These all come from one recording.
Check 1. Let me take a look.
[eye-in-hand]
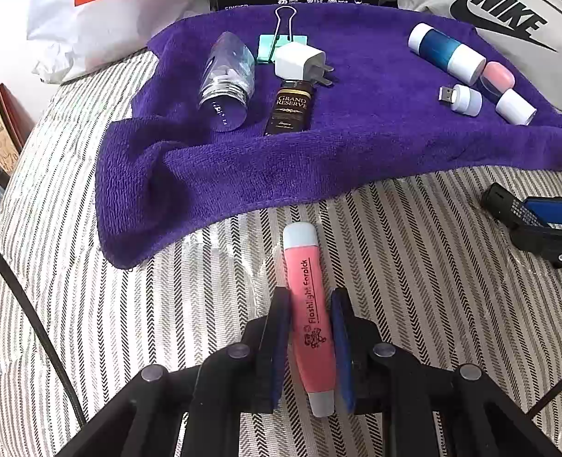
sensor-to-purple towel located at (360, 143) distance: 128 millimetres.
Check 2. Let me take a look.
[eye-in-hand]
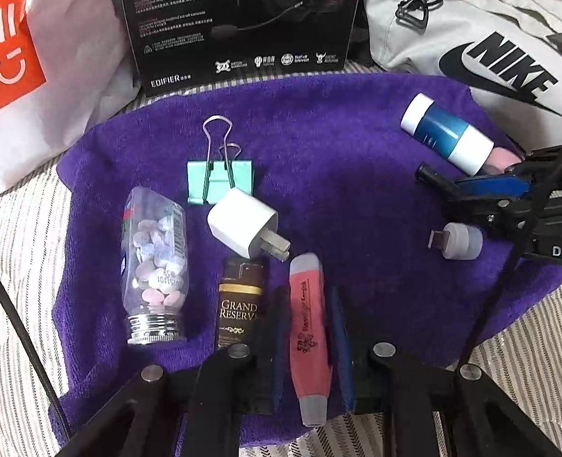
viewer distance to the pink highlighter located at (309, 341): 111 millimetres.
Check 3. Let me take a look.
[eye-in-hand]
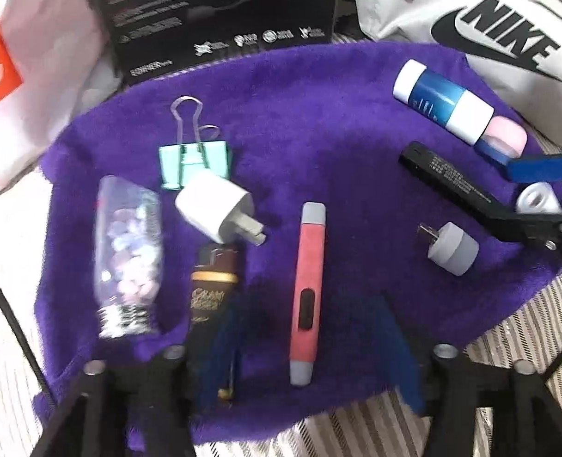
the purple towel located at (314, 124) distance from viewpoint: 184 millimetres.
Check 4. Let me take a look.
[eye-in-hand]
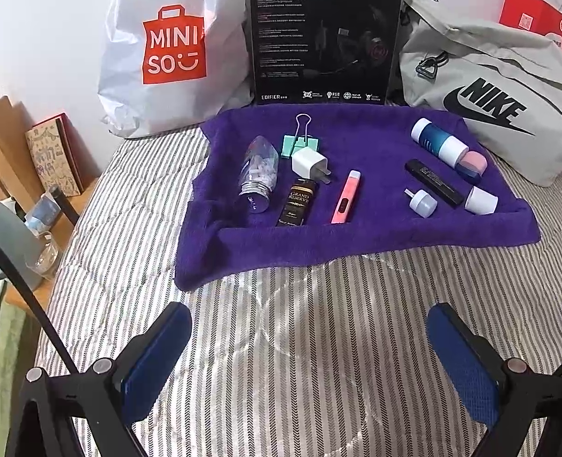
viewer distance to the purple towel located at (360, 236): 225 millimetres.
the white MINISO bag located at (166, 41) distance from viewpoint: 272 millimetres.
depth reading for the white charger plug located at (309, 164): 284 millimetres.
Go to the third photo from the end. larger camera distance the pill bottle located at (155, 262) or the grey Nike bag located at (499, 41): The grey Nike bag.
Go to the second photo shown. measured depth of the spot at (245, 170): 168 millimetres.
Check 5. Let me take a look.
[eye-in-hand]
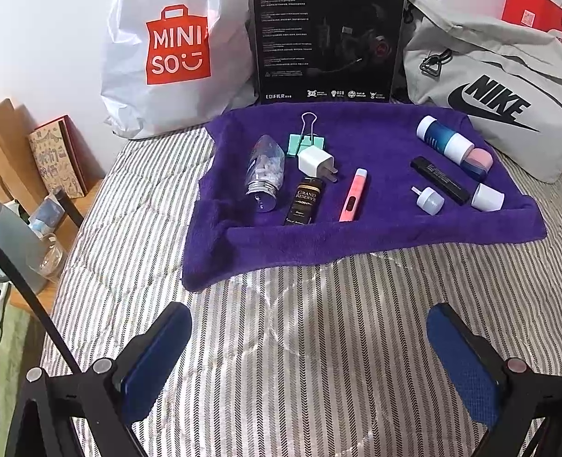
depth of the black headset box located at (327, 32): 324 millimetres.
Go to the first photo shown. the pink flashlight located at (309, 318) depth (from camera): 114 millimetres.
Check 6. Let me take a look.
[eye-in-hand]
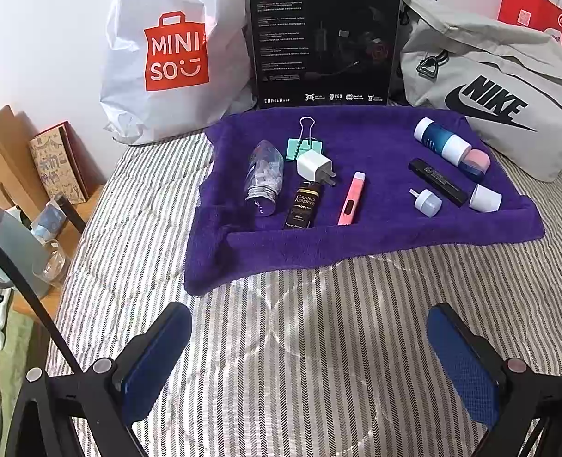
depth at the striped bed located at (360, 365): 192 millimetres.
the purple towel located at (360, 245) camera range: 236 millimetres.
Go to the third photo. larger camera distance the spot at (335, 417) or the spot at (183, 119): The spot at (183, 119).
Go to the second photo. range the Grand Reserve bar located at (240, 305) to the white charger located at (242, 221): 42 millimetres.
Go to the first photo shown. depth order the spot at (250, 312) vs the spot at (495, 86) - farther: The spot at (495, 86).
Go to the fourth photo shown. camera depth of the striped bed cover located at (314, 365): 194 millimetres.
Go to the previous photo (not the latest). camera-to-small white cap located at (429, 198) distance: 250 millimetres.
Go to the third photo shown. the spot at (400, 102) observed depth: 194 millimetres.
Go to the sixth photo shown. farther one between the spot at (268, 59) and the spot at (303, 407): The spot at (268, 59).
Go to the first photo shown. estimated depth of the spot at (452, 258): 132 millimetres.
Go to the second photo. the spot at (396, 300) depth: 149 millimetres.
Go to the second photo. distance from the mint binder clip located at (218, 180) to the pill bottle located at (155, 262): 66 millimetres.
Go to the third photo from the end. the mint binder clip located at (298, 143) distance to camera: 323 millimetres.
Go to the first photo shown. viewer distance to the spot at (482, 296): 121 millimetres.
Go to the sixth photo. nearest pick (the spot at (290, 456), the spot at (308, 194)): The spot at (290, 456).
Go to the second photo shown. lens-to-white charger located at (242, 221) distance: 142 millimetres.
